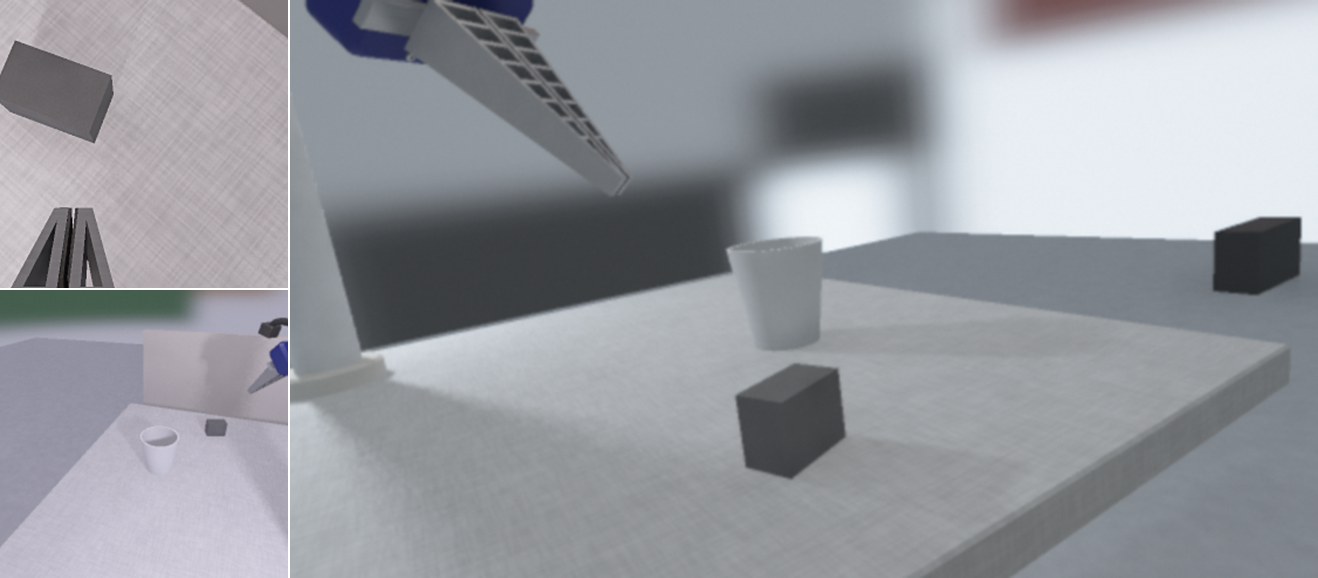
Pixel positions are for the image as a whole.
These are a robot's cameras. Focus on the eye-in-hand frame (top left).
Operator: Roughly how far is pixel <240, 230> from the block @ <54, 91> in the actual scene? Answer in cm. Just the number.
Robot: 13.2
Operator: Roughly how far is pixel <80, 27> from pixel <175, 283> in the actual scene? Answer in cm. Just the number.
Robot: 16.3
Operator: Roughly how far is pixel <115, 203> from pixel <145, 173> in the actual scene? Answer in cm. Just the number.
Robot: 2.5
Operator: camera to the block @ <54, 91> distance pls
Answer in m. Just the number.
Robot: 0.245
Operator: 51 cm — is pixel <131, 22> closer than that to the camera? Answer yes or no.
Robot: Yes.
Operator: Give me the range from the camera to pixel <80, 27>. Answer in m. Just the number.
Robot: 0.294
